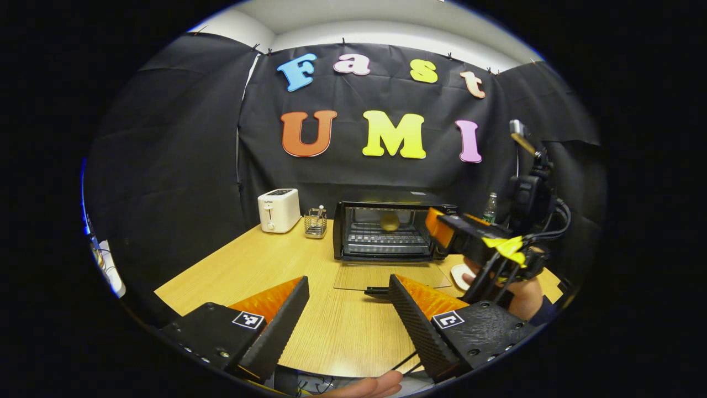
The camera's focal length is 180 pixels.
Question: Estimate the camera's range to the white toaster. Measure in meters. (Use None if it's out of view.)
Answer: That's 0.634 meters.

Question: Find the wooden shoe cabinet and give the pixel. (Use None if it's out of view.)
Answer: None

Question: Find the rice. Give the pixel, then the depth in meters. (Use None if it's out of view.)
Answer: None

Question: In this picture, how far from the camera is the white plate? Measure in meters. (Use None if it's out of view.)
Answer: That's 0.375 meters.

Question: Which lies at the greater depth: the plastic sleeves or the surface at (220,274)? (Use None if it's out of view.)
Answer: None

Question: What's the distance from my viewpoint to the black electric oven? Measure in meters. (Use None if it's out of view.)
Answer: It's about 0.534 meters away.

